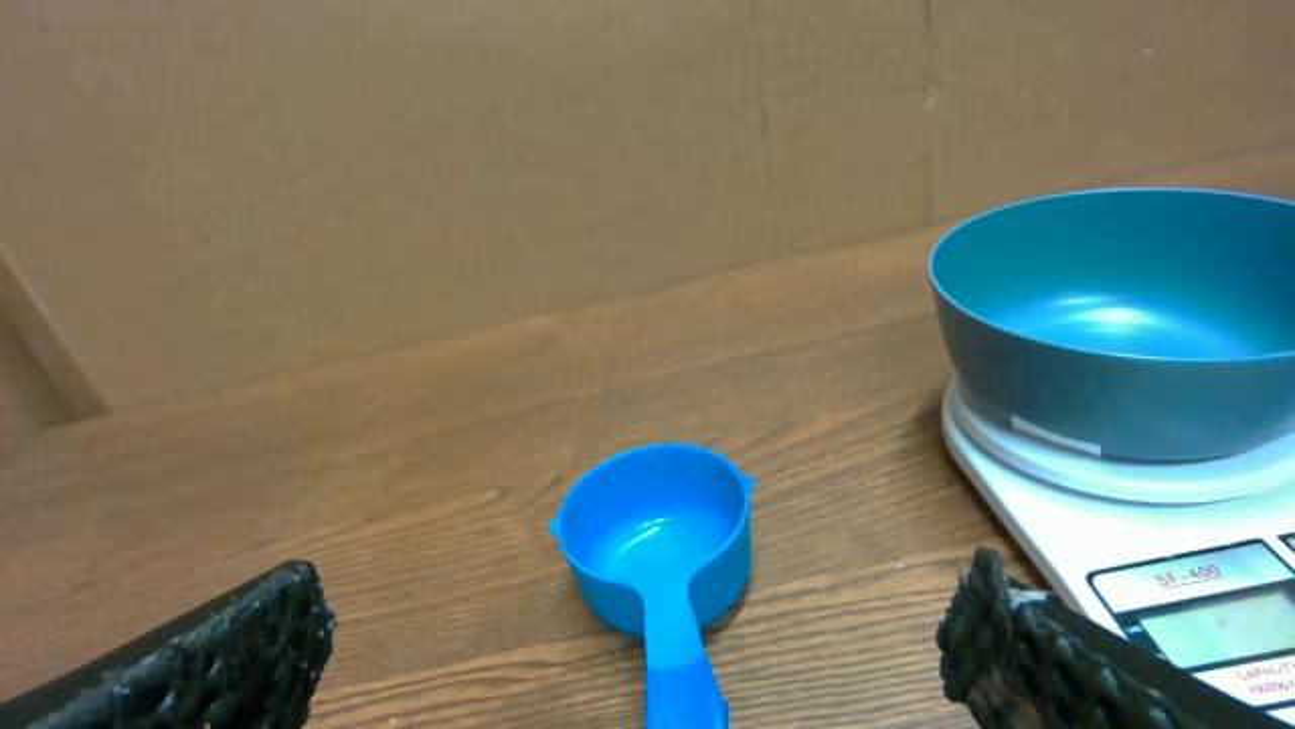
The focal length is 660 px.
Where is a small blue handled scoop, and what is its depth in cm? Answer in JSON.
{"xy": [658, 545], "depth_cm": 32.8}
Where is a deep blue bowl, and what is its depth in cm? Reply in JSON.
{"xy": [1124, 327], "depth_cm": 34.2}
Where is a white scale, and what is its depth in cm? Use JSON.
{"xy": [1215, 596], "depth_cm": 23.3}
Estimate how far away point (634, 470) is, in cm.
33.1
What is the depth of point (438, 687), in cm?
29.1
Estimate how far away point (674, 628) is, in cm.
23.5
